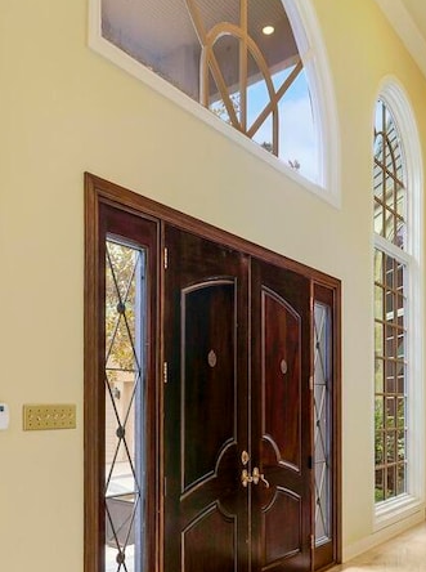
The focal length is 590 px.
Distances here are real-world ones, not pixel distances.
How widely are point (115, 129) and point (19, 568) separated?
1.97 metres

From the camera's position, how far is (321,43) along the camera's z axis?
4.98m

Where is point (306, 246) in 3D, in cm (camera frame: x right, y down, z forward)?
(68, -28, 459)

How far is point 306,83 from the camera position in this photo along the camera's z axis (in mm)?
4920

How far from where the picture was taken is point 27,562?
2.19 meters

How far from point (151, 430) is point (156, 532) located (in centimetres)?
50

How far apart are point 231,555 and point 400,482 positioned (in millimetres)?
3570

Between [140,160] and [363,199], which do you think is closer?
[140,160]

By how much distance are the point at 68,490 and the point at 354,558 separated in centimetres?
331

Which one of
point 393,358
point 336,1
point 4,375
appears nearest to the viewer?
point 4,375

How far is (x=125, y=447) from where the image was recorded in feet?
9.00

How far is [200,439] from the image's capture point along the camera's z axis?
3.22m

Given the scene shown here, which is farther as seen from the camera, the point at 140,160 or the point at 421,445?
the point at 421,445

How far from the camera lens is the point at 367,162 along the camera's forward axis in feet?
18.8

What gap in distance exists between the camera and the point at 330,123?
201 inches

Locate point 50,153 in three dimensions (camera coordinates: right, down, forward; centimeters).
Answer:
(-69, -55, 249)

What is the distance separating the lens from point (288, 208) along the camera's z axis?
4385 mm

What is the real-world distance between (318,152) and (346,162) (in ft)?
1.27

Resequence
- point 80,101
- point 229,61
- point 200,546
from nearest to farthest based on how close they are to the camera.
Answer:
point 80,101 < point 200,546 < point 229,61

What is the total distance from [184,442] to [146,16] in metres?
2.27

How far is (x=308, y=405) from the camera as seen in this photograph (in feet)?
14.5

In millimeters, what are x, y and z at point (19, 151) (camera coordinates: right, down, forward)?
(-779, -537, 2359)
